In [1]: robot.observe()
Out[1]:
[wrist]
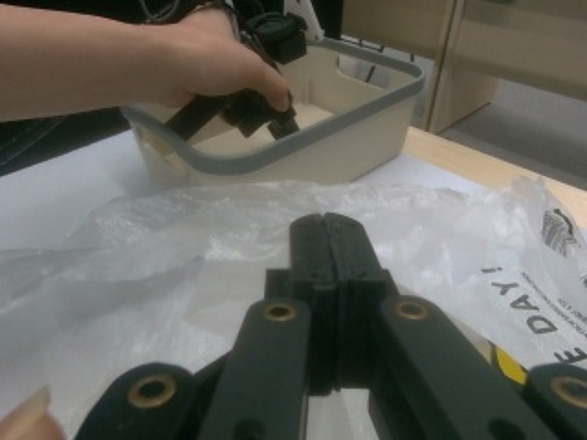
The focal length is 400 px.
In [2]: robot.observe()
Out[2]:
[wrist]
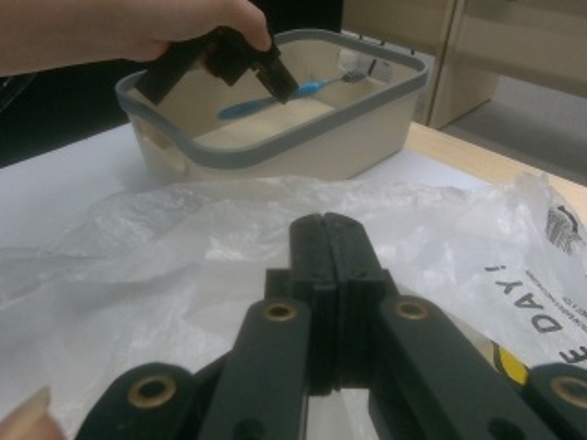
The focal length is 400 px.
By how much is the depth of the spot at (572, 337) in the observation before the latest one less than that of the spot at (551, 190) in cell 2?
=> 5.5 centimeters
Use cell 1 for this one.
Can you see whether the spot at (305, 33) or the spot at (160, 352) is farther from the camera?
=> The spot at (305, 33)
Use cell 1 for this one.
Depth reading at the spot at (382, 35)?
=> 175.5 centimeters
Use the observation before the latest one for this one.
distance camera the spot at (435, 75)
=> 165.9 centimeters
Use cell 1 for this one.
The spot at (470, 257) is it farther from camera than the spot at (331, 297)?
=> Yep
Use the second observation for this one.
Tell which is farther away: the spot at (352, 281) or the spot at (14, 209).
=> The spot at (14, 209)
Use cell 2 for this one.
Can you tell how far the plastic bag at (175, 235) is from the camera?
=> 32.3 centimeters
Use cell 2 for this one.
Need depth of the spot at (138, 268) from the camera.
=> 31.3 centimeters
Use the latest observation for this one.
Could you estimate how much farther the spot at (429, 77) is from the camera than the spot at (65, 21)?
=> 140.3 centimeters
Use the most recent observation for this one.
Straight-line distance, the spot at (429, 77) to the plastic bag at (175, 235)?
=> 158.0 centimeters
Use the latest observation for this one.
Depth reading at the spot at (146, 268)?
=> 31.3 centimeters
